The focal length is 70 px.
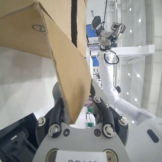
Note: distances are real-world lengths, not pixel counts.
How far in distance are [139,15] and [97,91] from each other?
7.098 metres

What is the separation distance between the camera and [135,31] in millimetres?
4858

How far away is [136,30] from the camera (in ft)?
15.598

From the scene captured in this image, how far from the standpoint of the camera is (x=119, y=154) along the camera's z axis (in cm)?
4.6

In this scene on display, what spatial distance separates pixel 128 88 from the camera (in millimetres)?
6248

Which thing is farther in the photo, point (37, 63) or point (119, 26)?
point (119, 26)

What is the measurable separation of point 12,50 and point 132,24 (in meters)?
7.322

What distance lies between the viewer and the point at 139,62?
200.29 inches

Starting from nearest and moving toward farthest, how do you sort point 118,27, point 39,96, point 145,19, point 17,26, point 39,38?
1. point 17,26
2. point 39,38
3. point 39,96
4. point 118,27
5. point 145,19

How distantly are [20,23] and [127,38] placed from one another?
7.155m

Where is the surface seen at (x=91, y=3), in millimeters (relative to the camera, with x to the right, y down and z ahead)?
(336, -2668, 2360)

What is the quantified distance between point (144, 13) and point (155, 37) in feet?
5.956

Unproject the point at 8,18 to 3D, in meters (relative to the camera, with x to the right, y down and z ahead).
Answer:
(-0.089, -0.076, 0.080)

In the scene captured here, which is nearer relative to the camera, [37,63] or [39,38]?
[39,38]

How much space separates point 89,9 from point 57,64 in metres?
3.687

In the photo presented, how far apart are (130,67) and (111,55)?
22.548ft

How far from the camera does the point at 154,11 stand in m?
3.307

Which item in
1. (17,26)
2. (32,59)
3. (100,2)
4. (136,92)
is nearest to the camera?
(17,26)

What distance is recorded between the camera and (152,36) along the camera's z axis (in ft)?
12.470

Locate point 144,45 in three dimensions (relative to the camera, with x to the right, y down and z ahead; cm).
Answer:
(404.9, -232.1, 439.1)

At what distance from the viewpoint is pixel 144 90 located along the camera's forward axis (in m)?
4.908

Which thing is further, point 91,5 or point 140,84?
point 140,84

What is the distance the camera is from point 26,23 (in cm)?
9.3
